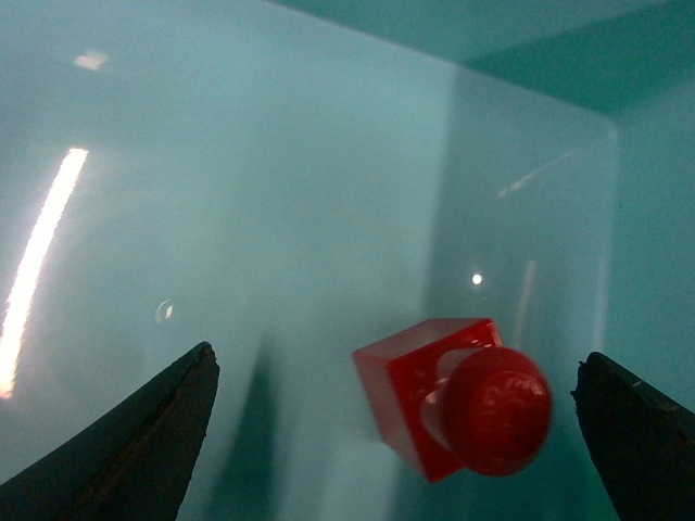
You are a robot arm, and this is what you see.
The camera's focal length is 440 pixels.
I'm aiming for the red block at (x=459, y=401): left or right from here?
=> right
